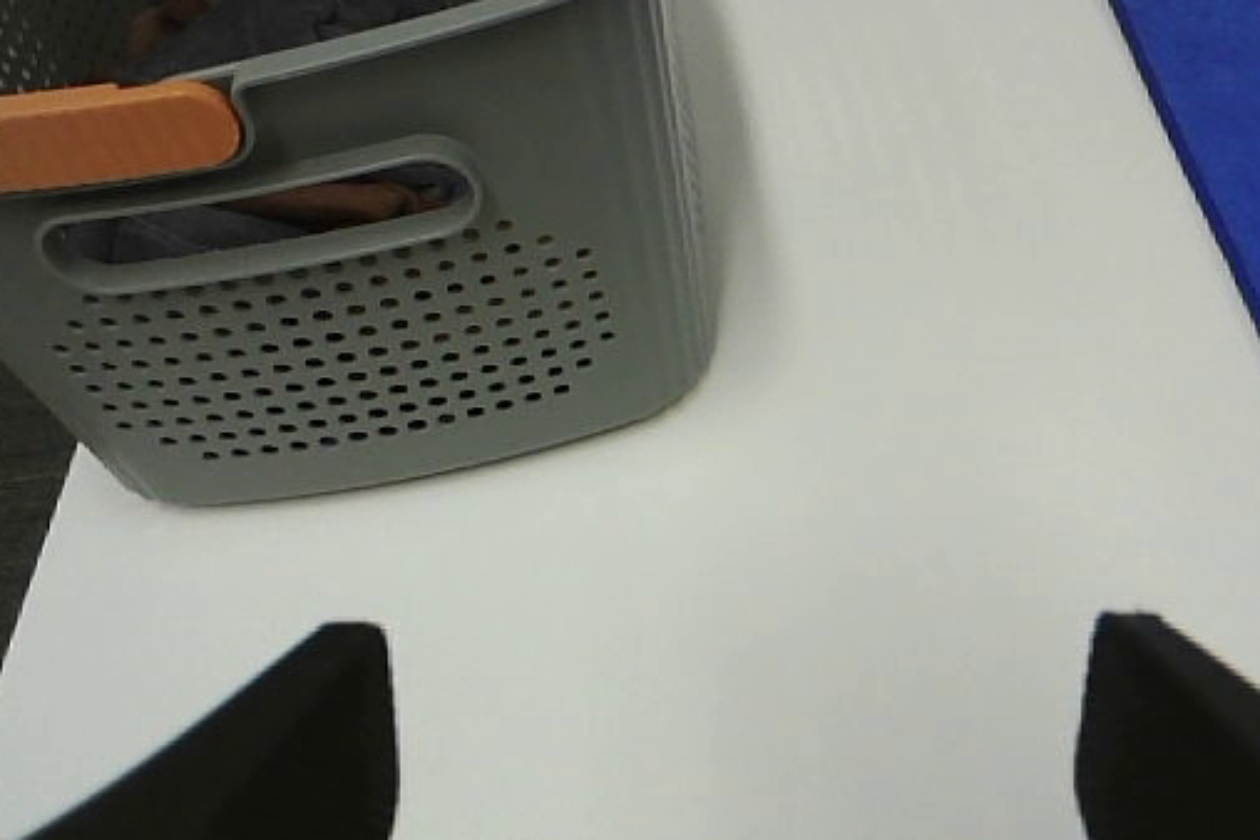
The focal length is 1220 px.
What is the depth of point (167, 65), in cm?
52.7
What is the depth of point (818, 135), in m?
0.563
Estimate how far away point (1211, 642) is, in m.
0.385
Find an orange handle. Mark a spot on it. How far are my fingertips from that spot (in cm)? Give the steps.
Where the fingertips would meet: at (732, 705), depth: about 12.1 cm
Orange handle: at (78, 135), depth: about 30.6 cm
Forward = object depth - fingertip depth = 30.6 - 12.1 = 18.5 cm
Right of the fingertips: about -16.2 cm
Down from the fingertips: about -9.3 cm
Straight-line distance = sqrt(forward^2 + right^2 + down^2) = sqrt(18.5^2 + (-16.2)^2 + (-9.3)^2) = 26.3 cm
